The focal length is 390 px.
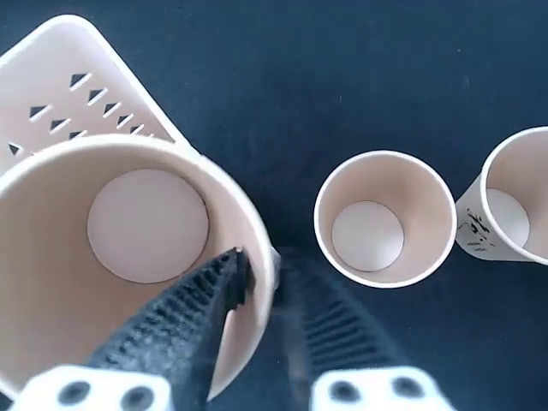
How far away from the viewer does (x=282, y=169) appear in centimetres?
30.4

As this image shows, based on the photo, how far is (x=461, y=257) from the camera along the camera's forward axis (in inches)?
10.82

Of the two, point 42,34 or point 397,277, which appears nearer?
point 42,34

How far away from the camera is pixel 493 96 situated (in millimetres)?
287

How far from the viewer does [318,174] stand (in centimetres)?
29.9

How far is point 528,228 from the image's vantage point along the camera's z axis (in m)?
0.267

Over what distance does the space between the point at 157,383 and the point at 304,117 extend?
0.846ft

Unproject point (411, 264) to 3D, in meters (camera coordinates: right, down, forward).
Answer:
(0.085, 0.038, 0.233)

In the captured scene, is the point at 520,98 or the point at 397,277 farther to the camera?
the point at 520,98

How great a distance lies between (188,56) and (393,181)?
20.5cm

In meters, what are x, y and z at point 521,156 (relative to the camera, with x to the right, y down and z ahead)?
(0.154, -0.027, 0.238)

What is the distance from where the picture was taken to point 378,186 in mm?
263

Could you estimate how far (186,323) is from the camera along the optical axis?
9.6 centimetres

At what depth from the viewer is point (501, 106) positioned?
28.5 cm

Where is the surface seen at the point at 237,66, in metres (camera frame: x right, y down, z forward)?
(-0.026, -0.112, 0.326)

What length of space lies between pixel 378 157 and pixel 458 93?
11.8cm

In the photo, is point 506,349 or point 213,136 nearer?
point 506,349

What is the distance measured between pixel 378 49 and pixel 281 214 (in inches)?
5.94

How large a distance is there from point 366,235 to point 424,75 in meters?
0.130

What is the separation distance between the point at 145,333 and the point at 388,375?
55 millimetres

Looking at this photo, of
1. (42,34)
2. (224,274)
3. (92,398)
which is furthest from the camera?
(42,34)

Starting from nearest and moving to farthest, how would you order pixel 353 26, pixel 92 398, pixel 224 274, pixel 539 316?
pixel 92 398
pixel 224 274
pixel 539 316
pixel 353 26

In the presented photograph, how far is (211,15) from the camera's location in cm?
33.8
